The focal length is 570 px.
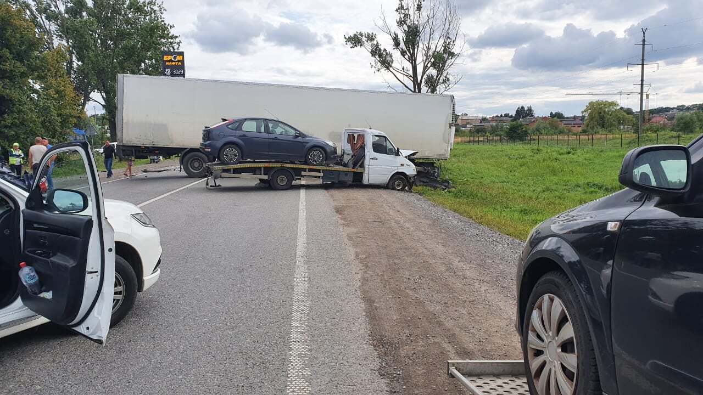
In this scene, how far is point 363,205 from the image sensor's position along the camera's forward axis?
1470 cm

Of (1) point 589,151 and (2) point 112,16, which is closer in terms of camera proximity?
(1) point 589,151

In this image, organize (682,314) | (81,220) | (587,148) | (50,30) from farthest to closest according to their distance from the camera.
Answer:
(50,30) → (587,148) → (81,220) → (682,314)

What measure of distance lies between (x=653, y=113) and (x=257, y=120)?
1472 cm

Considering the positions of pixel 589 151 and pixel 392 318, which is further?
pixel 589 151

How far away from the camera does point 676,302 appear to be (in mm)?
2184

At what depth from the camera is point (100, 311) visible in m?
3.85

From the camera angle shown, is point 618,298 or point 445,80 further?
point 445,80

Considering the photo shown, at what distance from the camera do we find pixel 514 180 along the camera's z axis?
27.9 meters

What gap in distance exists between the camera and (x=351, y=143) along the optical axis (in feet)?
64.6

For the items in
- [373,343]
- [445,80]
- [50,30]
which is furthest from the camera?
[50,30]

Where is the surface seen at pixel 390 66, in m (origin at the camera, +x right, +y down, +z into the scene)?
(2.54, -8.51, 37.16)

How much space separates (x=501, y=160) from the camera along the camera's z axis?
1566 inches

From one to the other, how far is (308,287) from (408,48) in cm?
3244

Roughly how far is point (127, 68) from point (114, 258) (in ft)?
170

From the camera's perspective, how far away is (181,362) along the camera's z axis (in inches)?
169

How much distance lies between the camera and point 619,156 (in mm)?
35438

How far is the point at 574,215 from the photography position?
10.3ft

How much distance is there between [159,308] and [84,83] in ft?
185

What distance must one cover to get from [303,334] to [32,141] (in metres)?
32.3

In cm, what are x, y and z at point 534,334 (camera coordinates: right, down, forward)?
(104, 79, 328)

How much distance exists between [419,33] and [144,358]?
114 feet

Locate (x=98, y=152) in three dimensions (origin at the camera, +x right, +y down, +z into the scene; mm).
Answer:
(-13356, -2364, 30328)
